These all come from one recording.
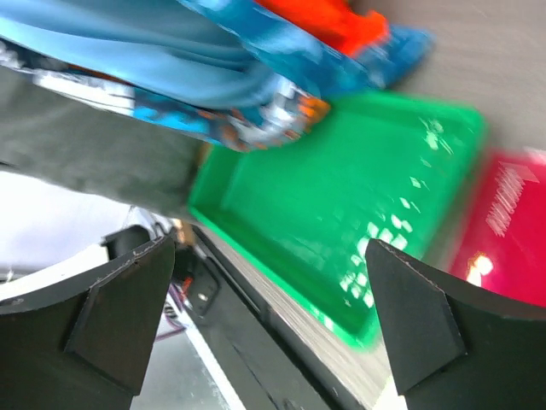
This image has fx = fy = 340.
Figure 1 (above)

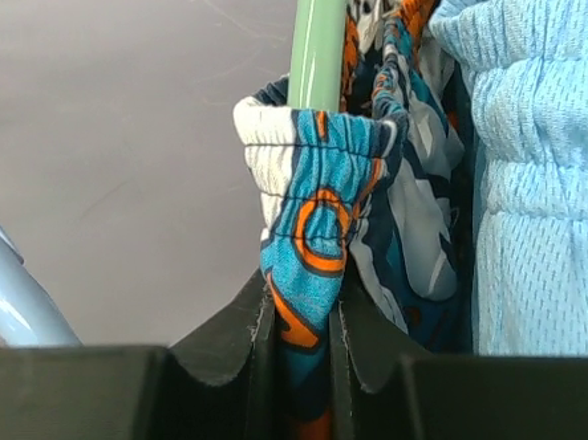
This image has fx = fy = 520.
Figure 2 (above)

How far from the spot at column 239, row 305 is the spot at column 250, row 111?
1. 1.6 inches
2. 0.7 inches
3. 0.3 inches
1
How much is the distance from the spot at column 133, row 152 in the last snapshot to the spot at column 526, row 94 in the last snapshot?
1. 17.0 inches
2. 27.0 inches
1
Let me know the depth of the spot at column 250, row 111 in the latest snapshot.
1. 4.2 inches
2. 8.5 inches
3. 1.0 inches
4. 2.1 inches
1
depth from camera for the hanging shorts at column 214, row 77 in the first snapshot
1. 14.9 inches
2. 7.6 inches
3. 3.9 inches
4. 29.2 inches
1
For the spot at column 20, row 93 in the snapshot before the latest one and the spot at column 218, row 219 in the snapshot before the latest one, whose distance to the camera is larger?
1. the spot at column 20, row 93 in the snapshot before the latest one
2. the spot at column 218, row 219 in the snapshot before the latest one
2
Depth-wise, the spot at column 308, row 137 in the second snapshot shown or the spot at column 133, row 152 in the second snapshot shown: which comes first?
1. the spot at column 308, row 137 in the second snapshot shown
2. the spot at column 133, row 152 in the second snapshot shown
1
